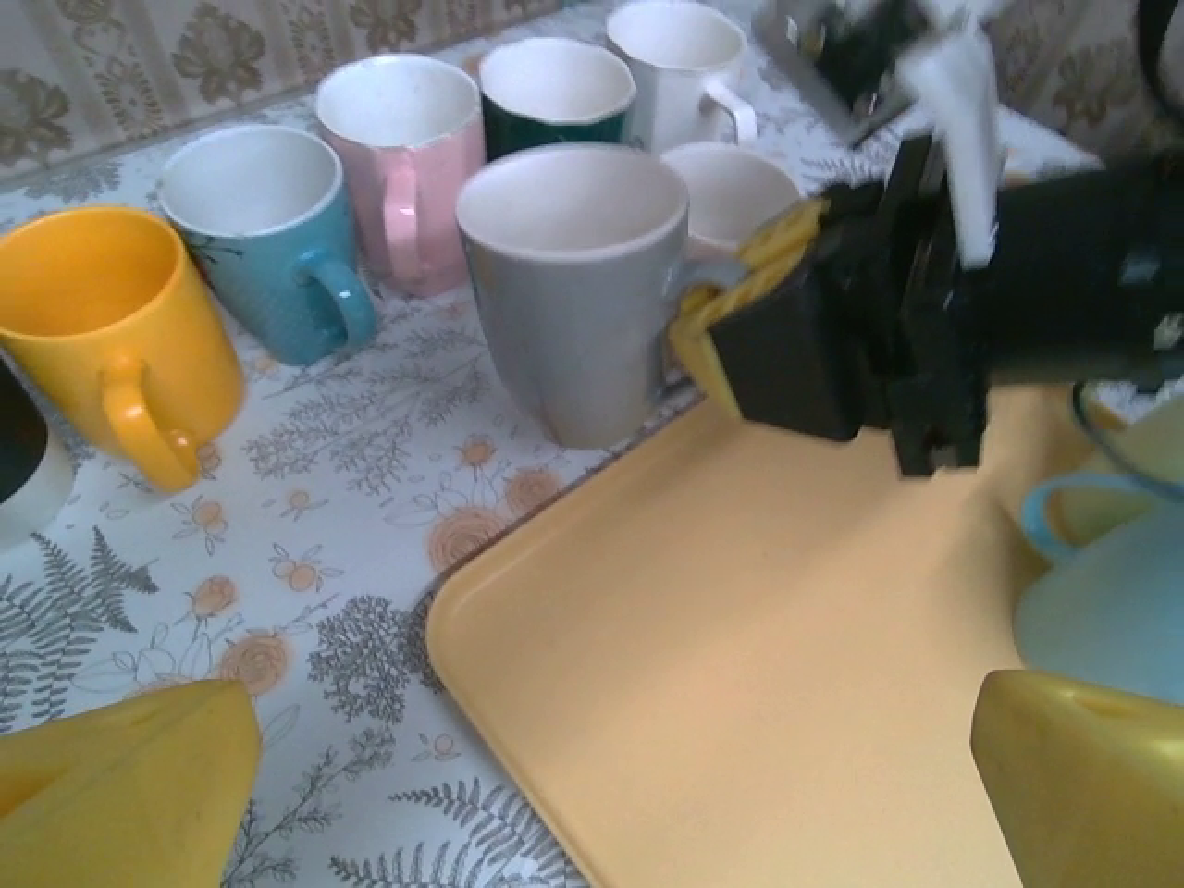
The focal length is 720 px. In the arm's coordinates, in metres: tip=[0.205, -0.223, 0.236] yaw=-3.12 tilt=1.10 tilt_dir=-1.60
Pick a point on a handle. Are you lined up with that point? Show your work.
Handle: at (167, 454)
Going straight down, the gripper lands at: (558, 886)
Offset right in the image ≈ -0.167 m
Offset up in the image ≈ 0.147 m
Image right, in the arm's axes = (cos(yaw), sin(yaw)) = (cos(-3.12), sin(-3.12)) = (-1.000, -0.022)
Image up, in the arm's axes = (-sin(yaw), cos(yaw)) = (0.022, -1.000)
Move = offset right × image right + offset up × image up = -0.167 × (-1.000, -0.022) + 0.147 × (0.022, -1.000) = (0.170, -0.143) m
New position = tip + move = (0.205, -0.223) + (0.170, -0.143) = (0.375, -0.366) m
Distance to move = √(0.170² + (-0.143)²) = 0.222 m
Lined up (within 0.02 m)? 0.222 ≥ 0.02, so no
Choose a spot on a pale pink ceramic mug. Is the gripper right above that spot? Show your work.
Pale pink ceramic mug: at (396, 111)
Going straight down, the gripper lands at: (558, 886)
Offset right in the image ≈ -0.100 m
Offset up in the image ≈ 0.348 m
Image right, in the arm's axes = (cos(yaw), sin(yaw)) = (cos(-3.12), sin(-3.12)) = (-1.000, -0.022)
Image up, in the arm's axes = (-sin(yaw), cos(yaw)) = (0.022, -1.000)
Move = offset right × image right + offset up × image up = -0.100 × (-1.000, -0.022) + 0.348 × (0.022, -1.000) = (0.108, -0.346) m
New position = tip + move = (0.205, -0.223) + (0.108, -0.346) = (0.313, -0.569) m
Distance to move = √(0.108² + (-0.346)²) = 0.362 m
Lined up (within 0.02 m)? 0.362 ≥ 0.02, so no
